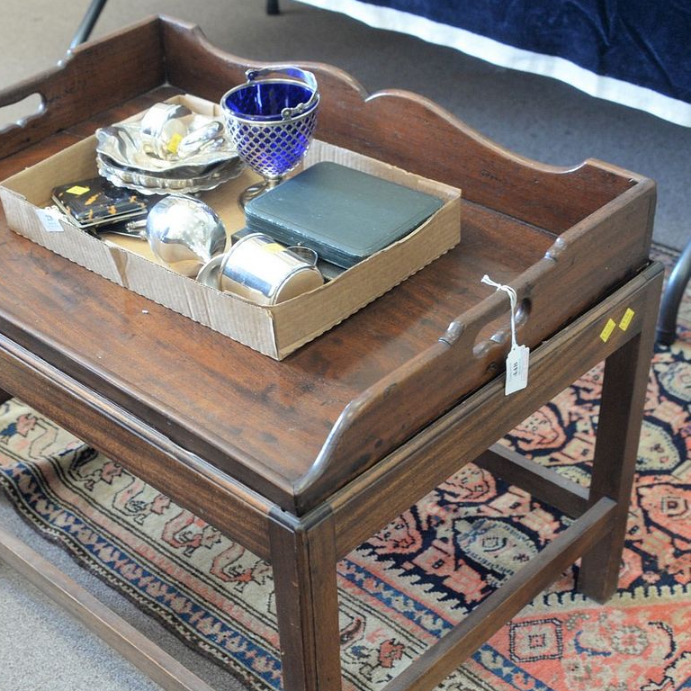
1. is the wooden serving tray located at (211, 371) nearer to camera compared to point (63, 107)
Yes.
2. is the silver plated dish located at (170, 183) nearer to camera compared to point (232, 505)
No.
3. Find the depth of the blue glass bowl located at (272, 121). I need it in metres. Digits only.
1.83
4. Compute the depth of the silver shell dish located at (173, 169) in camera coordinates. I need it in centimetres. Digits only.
195
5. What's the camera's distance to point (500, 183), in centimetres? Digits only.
186
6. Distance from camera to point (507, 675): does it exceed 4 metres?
No.
